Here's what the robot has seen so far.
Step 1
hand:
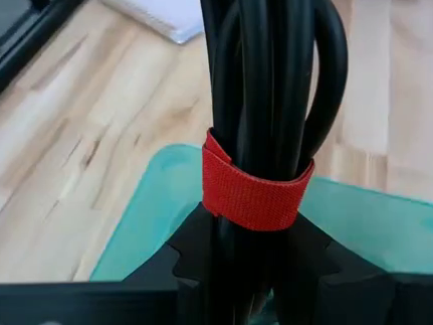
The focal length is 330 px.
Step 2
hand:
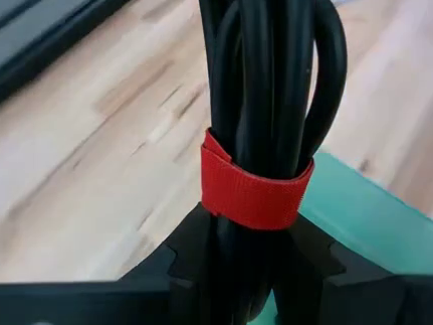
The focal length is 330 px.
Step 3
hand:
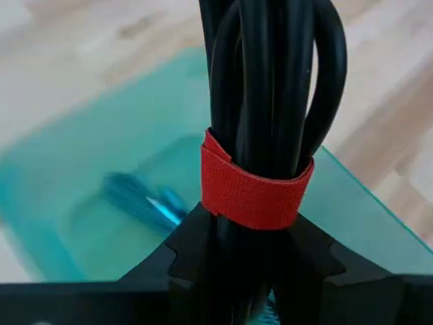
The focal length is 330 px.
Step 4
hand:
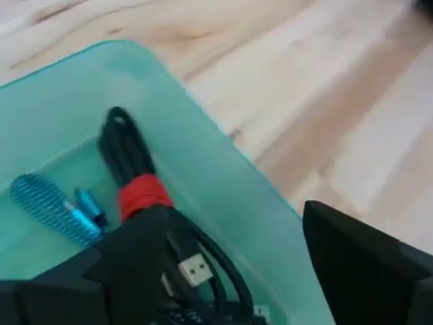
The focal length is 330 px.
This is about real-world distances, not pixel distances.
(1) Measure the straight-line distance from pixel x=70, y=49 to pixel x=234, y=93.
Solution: Around 119 millimeters.
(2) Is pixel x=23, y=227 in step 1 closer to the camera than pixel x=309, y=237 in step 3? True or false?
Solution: False.
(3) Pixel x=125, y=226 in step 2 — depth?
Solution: Around 245 millimeters.
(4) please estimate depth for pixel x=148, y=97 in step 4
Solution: Around 221 millimeters.
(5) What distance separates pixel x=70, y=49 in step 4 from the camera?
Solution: Around 219 millimeters.
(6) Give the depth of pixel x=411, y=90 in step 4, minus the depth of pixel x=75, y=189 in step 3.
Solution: 117 millimeters.
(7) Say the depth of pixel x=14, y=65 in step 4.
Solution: Around 202 millimeters.
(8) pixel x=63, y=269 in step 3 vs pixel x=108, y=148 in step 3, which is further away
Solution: Pixel x=108, y=148 in step 3.
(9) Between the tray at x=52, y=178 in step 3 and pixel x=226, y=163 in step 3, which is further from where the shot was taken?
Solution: The tray at x=52, y=178 in step 3.
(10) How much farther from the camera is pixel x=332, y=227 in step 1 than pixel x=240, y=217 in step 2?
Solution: 174 millimeters.
